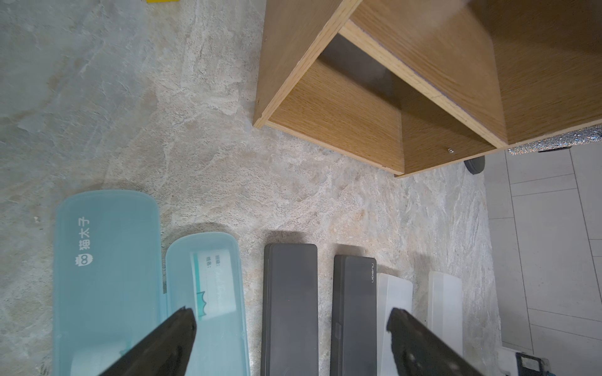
How far forward must the end effector still travel before its fingertips draw level with the teal case @ 111,303?
A: 12.6 cm
B: 27.4 cm
C: 2.7 cm
D: 5.8 cm
Answer: D: 5.8 cm
Tell me whether the teal case @ 111,303 is left or right of the end effector.
A: right
B: left
Answer: B: left
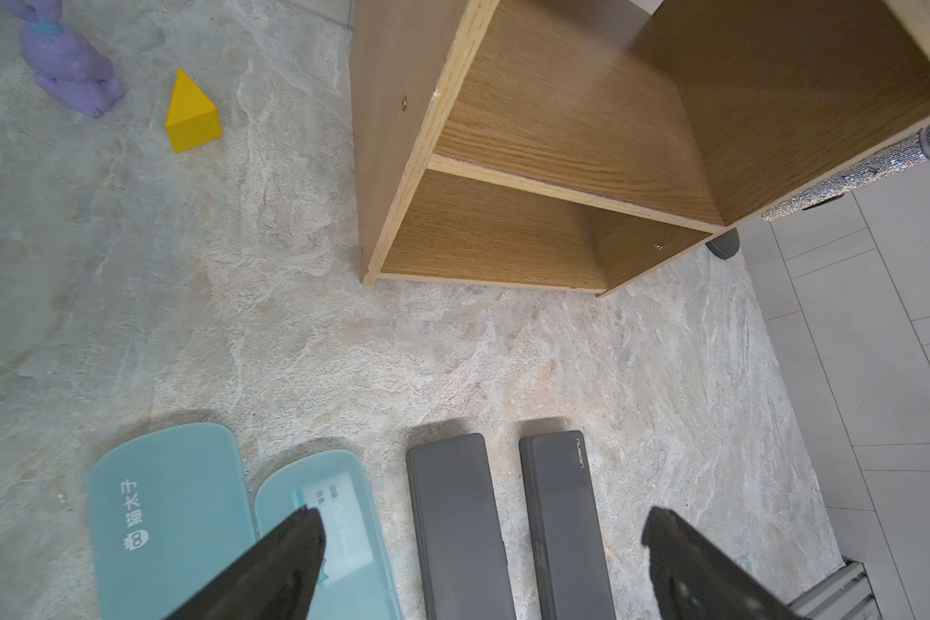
How far forward must the end effector still travel before its fingertips draw level with the teal case @ 168,506?
A: 8.0 cm
B: 4.0 cm
Answer: A: 8.0 cm
Tell me whether the teal case @ 168,506 is left or right of the end effector.
A: right
B: left
Answer: B: left
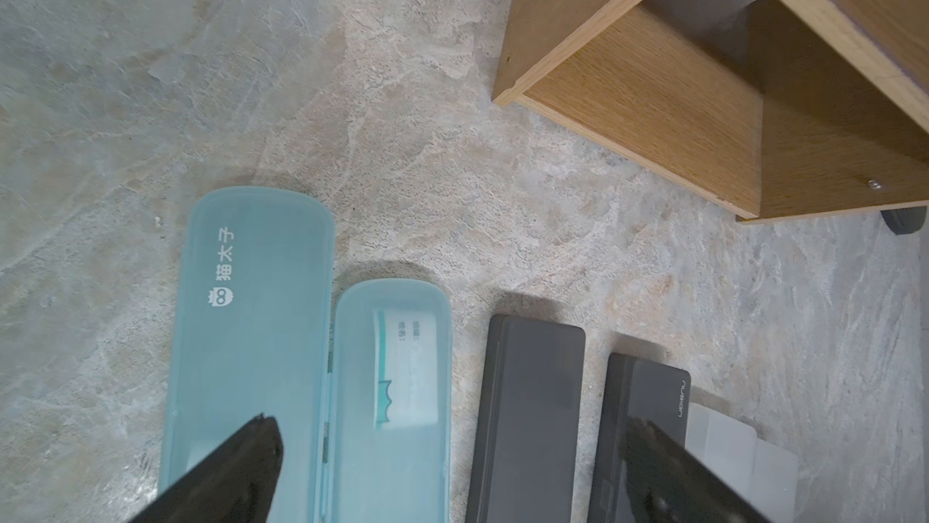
How far forward must the end effector still travel before its fingertips draw level with the teal case @ 266,356?
A: 14.1 cm
B: 8.2 cm
Answer: B: 8.2 cm
Tell me whether the teal case @ 266,356 is left or right of the end effector.
A: left
B: right
Answer: A: left
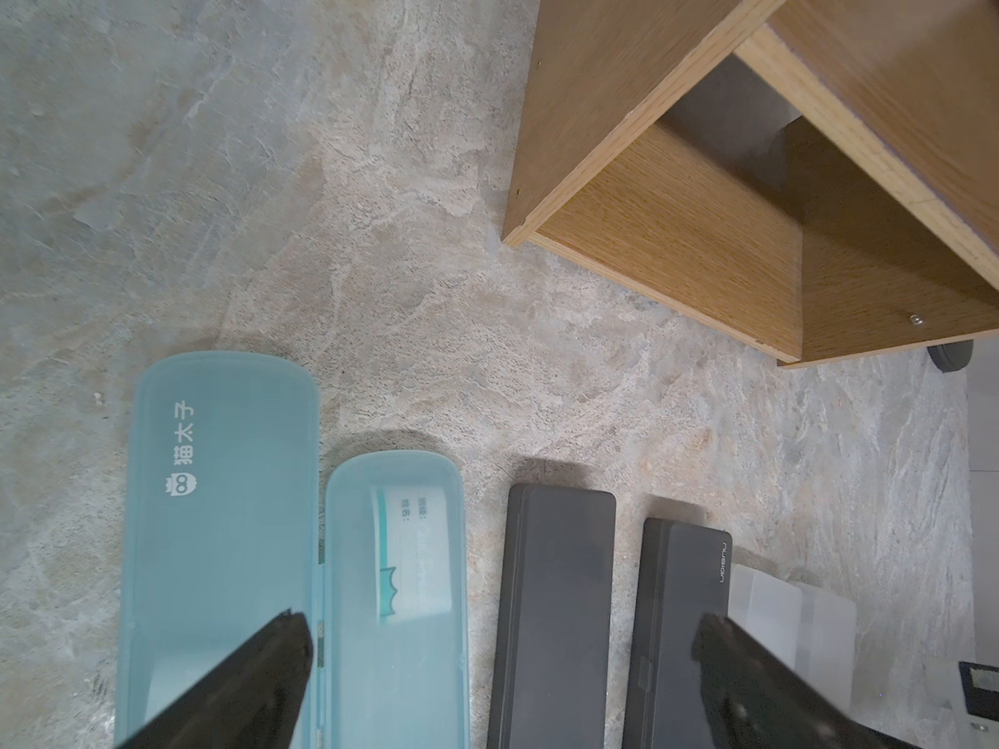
How far forward must the end effector still travel before its fingertips draw level with the teal case @ 223,563?
A: 14.4 cm
B: 7.0 cm
Answer: B: 7.0 cm
Tell me whether the teal case @ 223,563 is left or right of the end effector.
A: left
B: right
Answer: A: left
